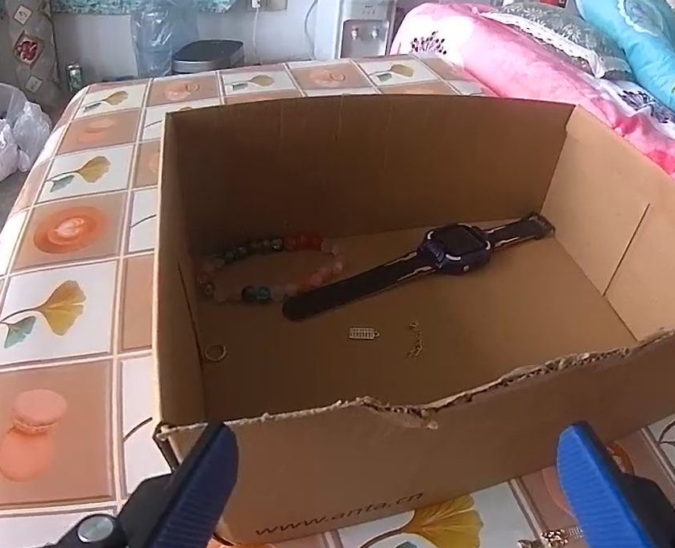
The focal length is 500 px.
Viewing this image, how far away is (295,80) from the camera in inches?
24.52

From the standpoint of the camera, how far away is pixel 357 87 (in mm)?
608

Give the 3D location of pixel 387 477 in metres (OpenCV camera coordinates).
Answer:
(0.017, 0.076, 0.172)

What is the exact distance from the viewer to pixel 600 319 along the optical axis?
313 mm

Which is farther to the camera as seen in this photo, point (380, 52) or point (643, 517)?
point (380, 52)

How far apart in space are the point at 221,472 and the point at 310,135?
0.815 feet

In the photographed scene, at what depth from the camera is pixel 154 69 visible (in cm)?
168.9

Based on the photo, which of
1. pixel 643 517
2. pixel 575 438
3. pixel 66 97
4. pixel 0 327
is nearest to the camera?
pixel 643 517

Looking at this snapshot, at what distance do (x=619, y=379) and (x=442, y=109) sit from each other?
0.217 metres

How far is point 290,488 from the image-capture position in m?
0.159

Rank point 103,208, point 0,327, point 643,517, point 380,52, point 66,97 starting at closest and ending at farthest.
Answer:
point 643,517 → point 0,327 → point 103,208 → point 66,97 → point 380,52

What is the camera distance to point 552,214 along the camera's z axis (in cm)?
38.3

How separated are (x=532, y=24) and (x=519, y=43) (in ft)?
0.292

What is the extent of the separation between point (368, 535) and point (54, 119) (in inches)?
74.09

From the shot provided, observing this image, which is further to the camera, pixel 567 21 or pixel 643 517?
pixel 567 21

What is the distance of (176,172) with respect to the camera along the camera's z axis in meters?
0.280

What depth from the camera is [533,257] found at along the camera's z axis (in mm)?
360

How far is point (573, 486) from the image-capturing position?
0.091 metres

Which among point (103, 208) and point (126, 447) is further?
point (103, 208)

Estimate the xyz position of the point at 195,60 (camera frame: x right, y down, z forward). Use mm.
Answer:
(-501, -734, 1550)

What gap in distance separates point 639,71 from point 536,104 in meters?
0.551

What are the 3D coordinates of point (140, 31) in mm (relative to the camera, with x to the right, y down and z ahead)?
(-765, -921, 1620)

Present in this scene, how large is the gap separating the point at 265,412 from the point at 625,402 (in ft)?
0.590
